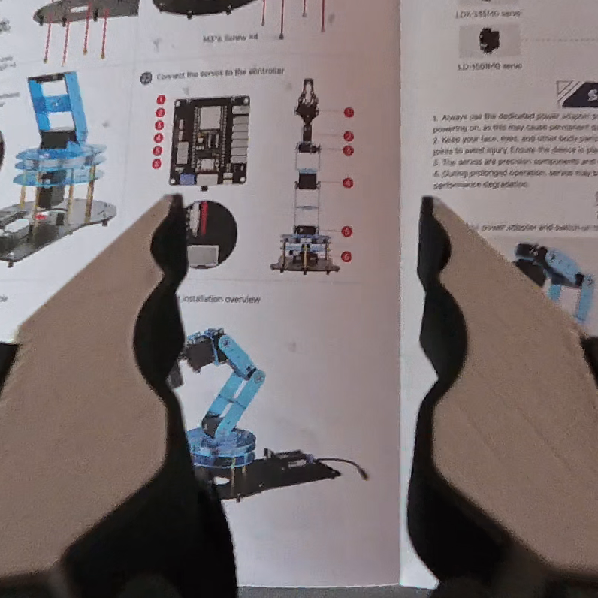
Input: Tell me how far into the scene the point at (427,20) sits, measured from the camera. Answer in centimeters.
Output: It's about 22.4 centimeters away.
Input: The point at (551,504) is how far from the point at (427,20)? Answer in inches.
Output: roughly 8.0 inches
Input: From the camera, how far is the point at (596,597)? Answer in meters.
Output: It's roughly 0.061 meters from the lens.
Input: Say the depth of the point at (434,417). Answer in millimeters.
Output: Somewhere near 81 millimeters.
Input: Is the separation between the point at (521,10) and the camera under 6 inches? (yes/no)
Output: no
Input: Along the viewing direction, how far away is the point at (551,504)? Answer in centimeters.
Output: Close to 6.9 centimeters.
